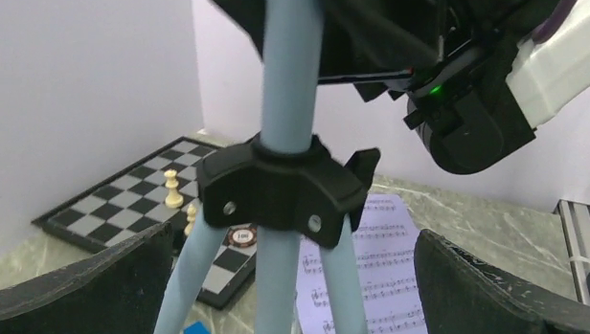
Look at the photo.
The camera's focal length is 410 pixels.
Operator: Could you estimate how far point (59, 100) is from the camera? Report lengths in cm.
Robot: 58.6 cm
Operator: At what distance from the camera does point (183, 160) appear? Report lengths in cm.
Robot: 73.5 cm
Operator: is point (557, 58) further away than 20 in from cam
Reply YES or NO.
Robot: NO
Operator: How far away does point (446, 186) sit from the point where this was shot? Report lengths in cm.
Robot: 74.3 cm
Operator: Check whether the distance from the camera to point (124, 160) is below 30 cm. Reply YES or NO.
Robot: NO
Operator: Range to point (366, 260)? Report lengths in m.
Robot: 0.548 m
